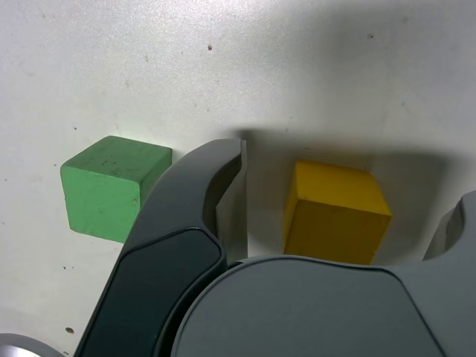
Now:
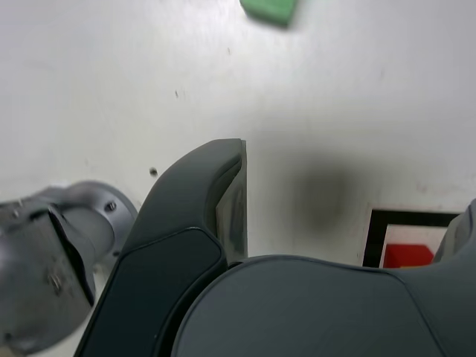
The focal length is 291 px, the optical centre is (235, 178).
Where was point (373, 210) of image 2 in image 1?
out of view
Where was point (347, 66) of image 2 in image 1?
hidden
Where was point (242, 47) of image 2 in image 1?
hidden
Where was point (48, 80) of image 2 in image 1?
out of view
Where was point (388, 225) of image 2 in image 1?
out of view
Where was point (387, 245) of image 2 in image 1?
out of view
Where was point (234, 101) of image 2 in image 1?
hidden
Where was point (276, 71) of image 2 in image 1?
hidden
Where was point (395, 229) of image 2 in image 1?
out of view
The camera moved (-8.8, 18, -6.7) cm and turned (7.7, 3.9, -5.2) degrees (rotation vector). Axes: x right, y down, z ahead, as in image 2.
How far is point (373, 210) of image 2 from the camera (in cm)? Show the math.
Match in image 1: out of view, so can't triangulate
Depth by eye ≈ 29.4 cm
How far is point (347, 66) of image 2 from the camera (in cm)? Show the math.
Match in image 1: hidden, so can't triangulate
Depth by eye ≈ 25.0 cm
